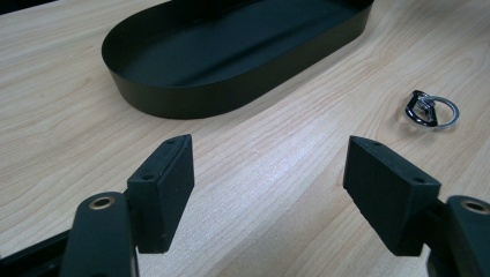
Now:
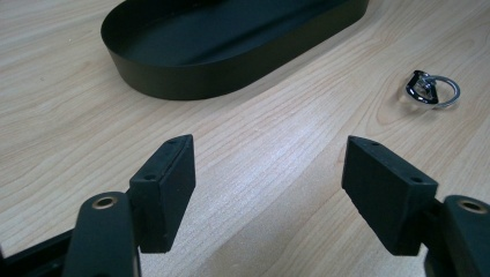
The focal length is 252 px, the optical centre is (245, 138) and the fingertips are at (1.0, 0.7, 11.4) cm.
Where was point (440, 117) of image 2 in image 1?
[440, 138]
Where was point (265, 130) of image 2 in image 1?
[263, 152]
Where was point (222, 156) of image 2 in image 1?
[220, 178]
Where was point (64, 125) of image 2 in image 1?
[62, 144]
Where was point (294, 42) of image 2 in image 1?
[293, 60]
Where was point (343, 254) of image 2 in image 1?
out of view
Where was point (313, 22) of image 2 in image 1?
[313, 41]
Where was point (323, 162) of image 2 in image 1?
[321, 185]
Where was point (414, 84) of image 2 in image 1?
[413, 106]
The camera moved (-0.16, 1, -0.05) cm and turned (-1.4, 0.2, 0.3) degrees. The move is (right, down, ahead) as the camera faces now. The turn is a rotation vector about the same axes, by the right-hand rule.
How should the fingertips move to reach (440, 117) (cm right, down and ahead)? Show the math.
In image 1: (440, 138)
Lens distortion: small
Without the rotation = (440, 138) rotated by (1.4, -0.2, -0.3) degrees = (439, 131)
Parallax in y = 131 - 117 = 14 px
Pixels from centre = 131 - 138 = -7 px
Depth = (focal length * move down - pixels from centre * move ahead) / parallax = (252 * 1 - (-7) * (-0.05)) / 14 = (252 - 0.35) / 14 = 251.65 / 14 = 18.0 cm
Right of the camera ≈ 14.2 cm
Down from the camera ≈ -1.6 cm
Offset = (right, down, depth) - fingertips = (14.2, -1.6, 18.0) - (1.0, 0.7, 11.4) = (13.2, -2.3, 6.6) cm
Between the fingers? no
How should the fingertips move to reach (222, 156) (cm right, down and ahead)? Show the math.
In image 1: (220, 178)
Lens distortion: small
Without the rotation = (220, 178) rotated by (1.4, -0.2, -0.3) degrees = (219, 172)
Parallax in y = 172 - 156 = 16 px
Pixels from centre = 172 - 138 = 34 px
Depth = (focal length * move down - pixels from centre * move ahead) / parallax = (252 * 1 - 34 * (-0.05)) / 16 = (252 - (-1.7)) / 16 = 253.7 / 16 = 15.9 cm
Right of the camera = (x - centre x) * depth / focal length = (222 - 245) * 15.9 / 252 = -1.5 cm
Down from the camera = (y - centre y) * depth / focal length = (156 - 138) * 15.9 / 252 = 1.1 cm
Offset = (right, down, depth) - fingertips = (-1.5, 1.1, 15.9) - (1.0, 0.7, 11.4) = (-2.5, 0.4, 4.5) cm
Between the fingers? no
